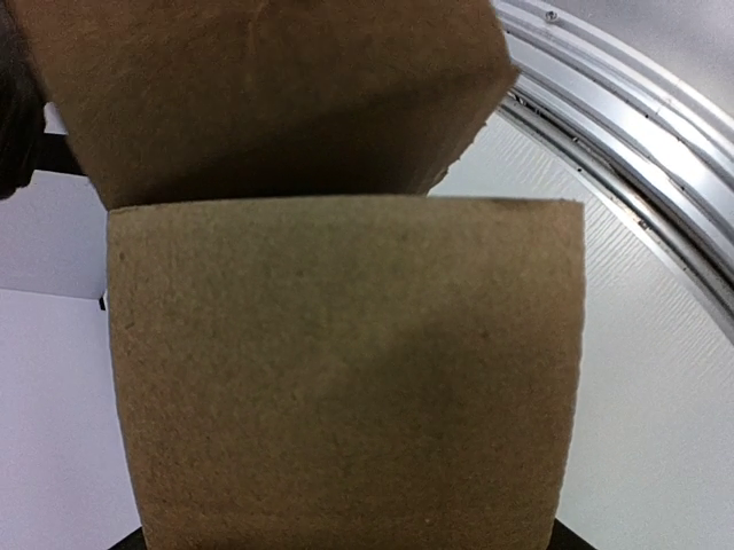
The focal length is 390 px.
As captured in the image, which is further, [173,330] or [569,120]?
[569,120]

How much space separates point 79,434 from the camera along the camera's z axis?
20.37 inches

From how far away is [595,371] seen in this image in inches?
9.18

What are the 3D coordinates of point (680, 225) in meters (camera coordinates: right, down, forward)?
(0.227, -0.030, 0.207)

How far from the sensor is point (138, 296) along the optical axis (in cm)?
4.9

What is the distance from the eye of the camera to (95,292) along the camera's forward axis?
76.4 centimetres

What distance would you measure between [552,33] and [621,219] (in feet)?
0.55

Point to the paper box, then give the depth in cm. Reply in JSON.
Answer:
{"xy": [344, 378], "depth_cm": 5.0}

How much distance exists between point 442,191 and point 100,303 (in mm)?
820

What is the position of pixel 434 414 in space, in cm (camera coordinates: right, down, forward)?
(1.1, 2.0, 5.0)

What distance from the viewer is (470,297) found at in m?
0.05

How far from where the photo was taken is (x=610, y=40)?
0.23 metres

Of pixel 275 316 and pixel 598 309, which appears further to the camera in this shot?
pixel 598 309

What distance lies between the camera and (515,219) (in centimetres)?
5.0

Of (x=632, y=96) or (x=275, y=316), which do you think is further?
(x=632, y=96)

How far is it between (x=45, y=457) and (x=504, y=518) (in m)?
0.71

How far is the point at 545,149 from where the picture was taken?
273 millimetres

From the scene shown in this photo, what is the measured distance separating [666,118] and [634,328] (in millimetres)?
155
